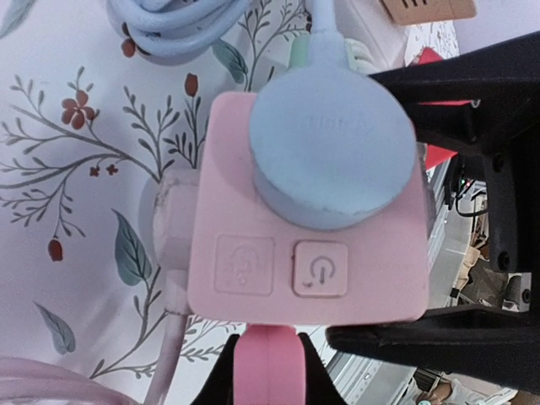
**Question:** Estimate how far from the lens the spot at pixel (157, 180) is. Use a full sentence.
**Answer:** Measured from the camera, the spot at pixel (157, 180) is 10.7cm away.

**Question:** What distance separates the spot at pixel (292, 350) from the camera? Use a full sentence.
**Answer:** In this image, the depth of the spot at pixel (292, 350) is roughly 6.0cm.

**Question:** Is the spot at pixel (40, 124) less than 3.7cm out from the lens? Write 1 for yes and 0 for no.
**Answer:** 0

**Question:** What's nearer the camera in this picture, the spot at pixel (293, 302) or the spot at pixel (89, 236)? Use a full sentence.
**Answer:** Of the spot at pixel (293, 302) and the spot at pixel (89, 236), the lower depth value goes to the spot at pixel (293, 302).

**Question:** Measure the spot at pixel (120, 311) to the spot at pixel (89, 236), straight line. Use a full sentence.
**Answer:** The spot at pixel (120, 311) and the spot at pixel (89, 236) sit about 3.5cm from each other.

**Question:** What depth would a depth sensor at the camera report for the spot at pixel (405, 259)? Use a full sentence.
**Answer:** The distance from the camera to the spot at pixel (405, 259) is 6.4cm.

